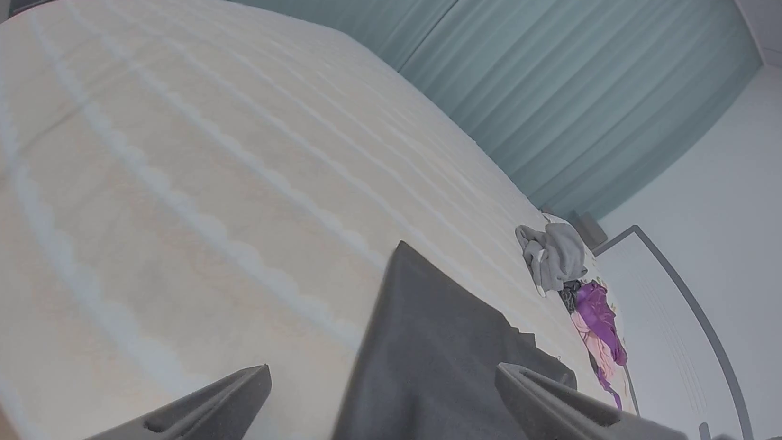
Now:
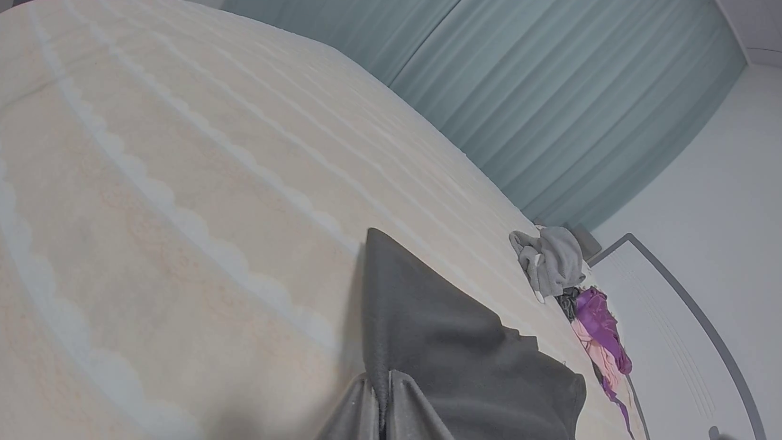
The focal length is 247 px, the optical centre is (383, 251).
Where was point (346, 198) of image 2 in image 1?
[369, 213]
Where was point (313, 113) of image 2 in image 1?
[332, 121]
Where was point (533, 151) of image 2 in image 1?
[543, 140]
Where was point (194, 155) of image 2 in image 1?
[236, 184]
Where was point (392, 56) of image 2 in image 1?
[401, 42]
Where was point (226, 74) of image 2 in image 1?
[247, 85]
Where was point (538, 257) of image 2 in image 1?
[542, 253]
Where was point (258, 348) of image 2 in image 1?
[314, 355]
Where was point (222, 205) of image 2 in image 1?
[269, 234]
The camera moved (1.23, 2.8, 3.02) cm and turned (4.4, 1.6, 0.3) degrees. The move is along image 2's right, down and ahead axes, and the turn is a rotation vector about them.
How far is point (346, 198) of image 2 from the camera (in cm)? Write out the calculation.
Same point in image 1: (369, 213)
Lens distortion: small
Without the rotation = (369, 213) rotated by (-4.4, -1.6, -0.3) degrees = (362, 232)
Disparity in y = 232 - 198 = 34 px
Pixels from centre = 232 - 251 = -19 px
Depth = (focal length * move down - pixels from centre * move ahead) / disparity = (247 * 2.8 - (-19) * 3.02) / 34 = (691.6 - (-57.38)) / 34 = 748.98 / 34 = 22.0 cm
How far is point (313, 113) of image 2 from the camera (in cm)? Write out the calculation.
Same point in image 1: (332, 121)
Lens distortion: too large to triangulate
Estimated depth: about 29.5 cm
